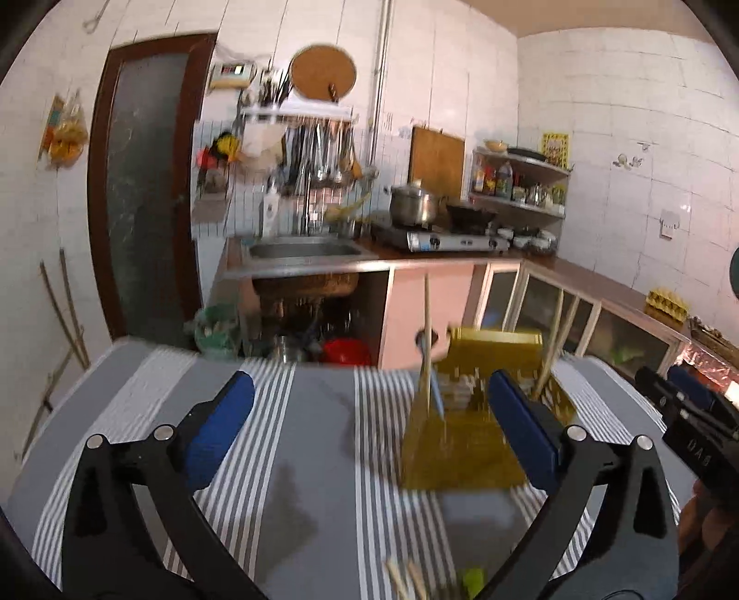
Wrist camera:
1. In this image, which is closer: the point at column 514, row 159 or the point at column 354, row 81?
The point at column 354, row 81.
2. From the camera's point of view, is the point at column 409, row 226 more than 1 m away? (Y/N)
Y.
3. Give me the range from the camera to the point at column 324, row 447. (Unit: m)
0.30 m.
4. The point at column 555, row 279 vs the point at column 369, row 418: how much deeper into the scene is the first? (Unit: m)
0.97 m.
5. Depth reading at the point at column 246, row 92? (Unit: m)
1.03 m.
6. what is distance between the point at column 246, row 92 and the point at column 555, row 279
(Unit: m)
1.86 m.
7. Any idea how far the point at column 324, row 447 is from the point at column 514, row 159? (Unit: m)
2.02 m.
